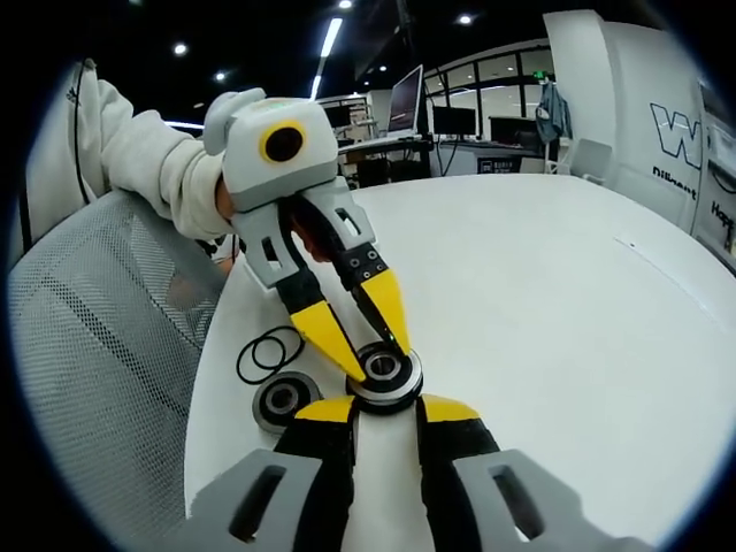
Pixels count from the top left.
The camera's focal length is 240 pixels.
**Which one is more distant from the lens: the surface at 470,390 or the surface at 422,91?**
The surface at 422,91.

**Depth reading at the surface at 520,462? Round it.**
4 cm.

**What depth does the camera see the surface at 528,129 at? Round it.**
217 cm.

**Estimate the distance between the camera and the surface at 489,177. Round it.**
59 cm.

**Please compute the straight-line distance between the surface at 422,91 and the surface at 215,104. Round it.**
66 cm.

**Between the surface at 470,390 and the surface at 489,177, how far is it? Round it.**
63 cm.

**Let me know the depth of the surface at 304,178. Round it.**
14 cm.

